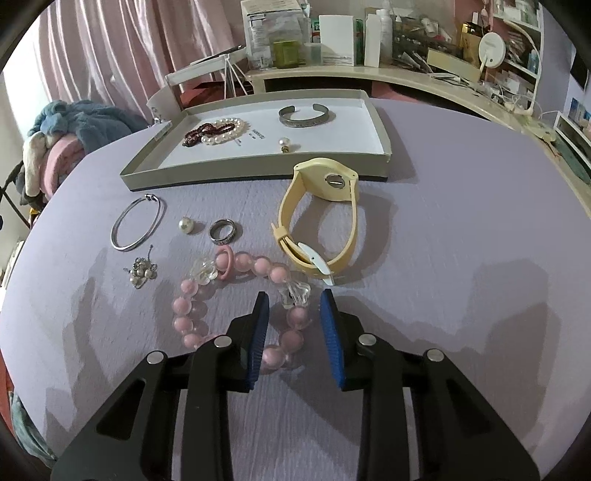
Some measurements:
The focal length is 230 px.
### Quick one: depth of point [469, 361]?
0.092 metres

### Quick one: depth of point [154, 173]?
0.202 metres

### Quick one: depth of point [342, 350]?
0.074 metres

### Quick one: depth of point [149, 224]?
0.188 metres

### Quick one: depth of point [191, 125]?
0.317 metres

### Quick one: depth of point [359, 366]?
0.068 metres

